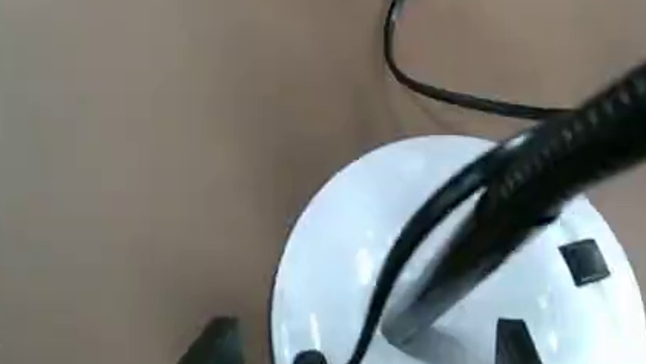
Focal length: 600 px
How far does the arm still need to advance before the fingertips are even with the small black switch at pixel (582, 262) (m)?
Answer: Around 0.075 m
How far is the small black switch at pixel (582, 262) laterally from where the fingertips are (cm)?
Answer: Right by 7.6 cm
